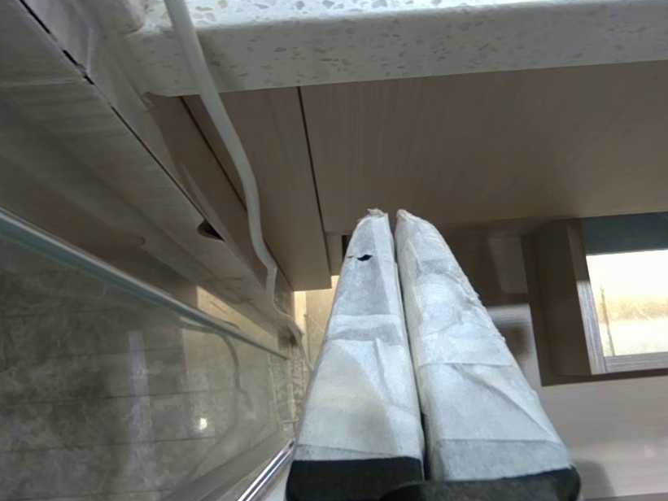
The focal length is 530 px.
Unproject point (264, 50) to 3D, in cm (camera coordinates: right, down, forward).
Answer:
(-2.5, -6.9, 18.5)

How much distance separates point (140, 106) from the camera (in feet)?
0.703

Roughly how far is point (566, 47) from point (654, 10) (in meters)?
0.029

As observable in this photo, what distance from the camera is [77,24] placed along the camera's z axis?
0.168 metres

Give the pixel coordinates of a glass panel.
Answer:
(28, 346)

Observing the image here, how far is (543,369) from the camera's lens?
2.287ft

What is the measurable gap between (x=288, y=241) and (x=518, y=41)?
331 mm

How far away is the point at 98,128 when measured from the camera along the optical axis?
207 mm

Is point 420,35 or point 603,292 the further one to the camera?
point 603,292

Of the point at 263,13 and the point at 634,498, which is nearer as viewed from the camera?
the point at 263,13

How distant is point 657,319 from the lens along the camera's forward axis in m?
0.729

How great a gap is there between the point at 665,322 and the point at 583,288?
0.737 ft

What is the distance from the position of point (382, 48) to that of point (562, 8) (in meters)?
0.060

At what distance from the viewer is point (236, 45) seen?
18.1 centimetres

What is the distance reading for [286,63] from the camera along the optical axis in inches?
7.59

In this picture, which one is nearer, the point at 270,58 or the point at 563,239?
the point at 270,58

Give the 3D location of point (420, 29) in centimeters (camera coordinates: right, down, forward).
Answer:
(2.9, -7.4, 17.9)

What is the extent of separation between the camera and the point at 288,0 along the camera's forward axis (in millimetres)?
173
